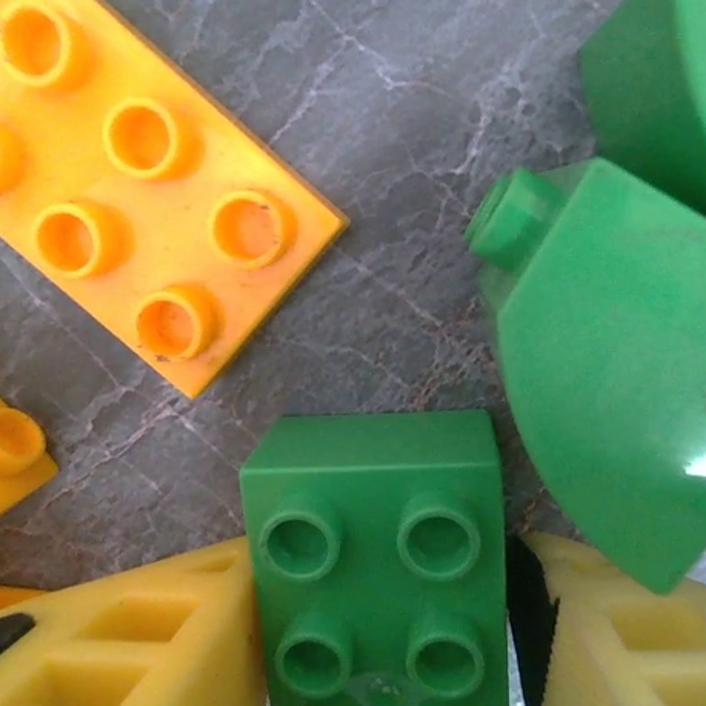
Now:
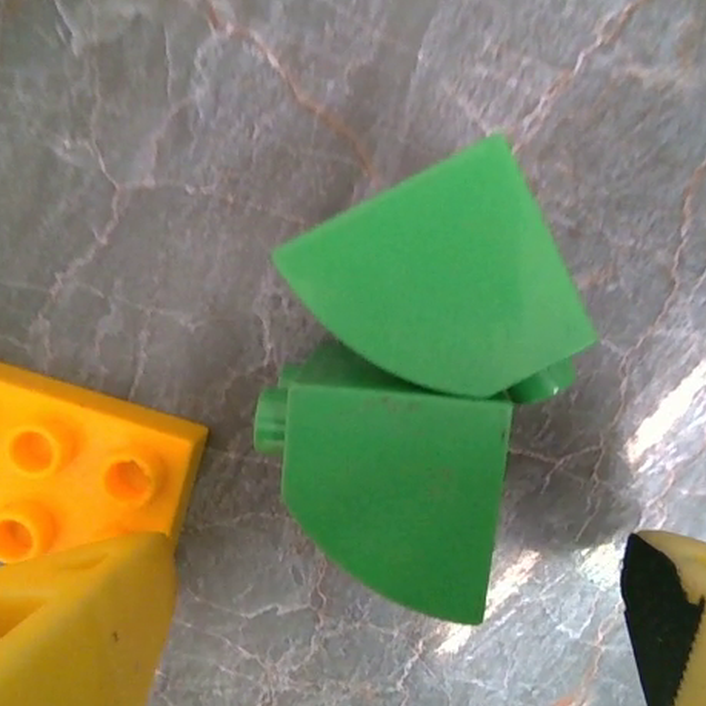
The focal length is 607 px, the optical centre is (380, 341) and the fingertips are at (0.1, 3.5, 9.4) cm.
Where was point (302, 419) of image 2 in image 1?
[588, 216]
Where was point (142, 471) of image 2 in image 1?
[270, 225]
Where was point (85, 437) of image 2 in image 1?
[209, 154]
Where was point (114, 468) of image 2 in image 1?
[235, 207]
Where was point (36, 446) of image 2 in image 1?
[147, 134]
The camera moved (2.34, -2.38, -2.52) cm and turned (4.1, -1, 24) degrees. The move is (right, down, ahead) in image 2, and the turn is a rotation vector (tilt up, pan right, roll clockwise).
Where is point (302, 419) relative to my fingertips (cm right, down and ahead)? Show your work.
Same point in image 1: (588, 216)
Lens distortion: small
With the camera's turn undone = (588, 216) rotated by (-4.1, 1, -24) degrees = (537, 184)
Disparity in x = 537 - 302 = 235 px
Pixels from centre = 537 - 380 = 157 px
Depth = (focal length * move right - pixels from centre * move ahead) / disparity = (607 * 2.34 - 157 * (-2.52)) / 235 = (1420.38 - (-395.64)) / 235 = 1816.02 / 235 = 7.7 cm
Right of the camera = (x - centre x) * depth / focal length = (302 - 380) * 7.7 / 607 = -1.0 cm
Down from the camera = (y - centre y) * depth / focal length = (419 - 341) * 7.7 / 607 = 1.0 cm
Offset = (right, down, depth) - fingertips = (-1.0, 1.0, 7.7) - (0.1, 3.5, 9.4) = (-1.1, -2.5, -1.7) cm
If I closed now, would that point be between the fingertips? no
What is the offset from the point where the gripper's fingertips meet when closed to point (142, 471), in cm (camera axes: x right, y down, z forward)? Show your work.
Same point in image 1: (270, 225)
Lens distortion: small
With the camera's turn undone = (270, 225) rotated by (-4.1, 1, -24) degrees = (253, 320)
Disparity in y = 320 - 471 = -151 px
Pixels from centre = 320 - 341 = -21 px
Depth = (focal length * move down - pixels from centre * move ahead) / disparity = (607 * (-2.38) - (-21) * (-2.52)) / (-151) = (-1444.66 - 52.92) / (-151) = -1497.58 / (-151) = 9.9 cm
Right of the camera = (x - centre x) * depth / focal length = (142 - 380) * 9.9 / 607 = -3.9 cm
Down from the camera = (y - centre y) * depth / focal length = (471 - 341) * 9.9 / 607 = 2.1 cm
Offset = (right, down, depth) - fingertips = (-3.9, 2.1, 9.9) - (0.1, 3.5, 9.4) = (-4.0, -1.4, 0.5) cm
If I closed now, would that point be between the fingertips? maybe
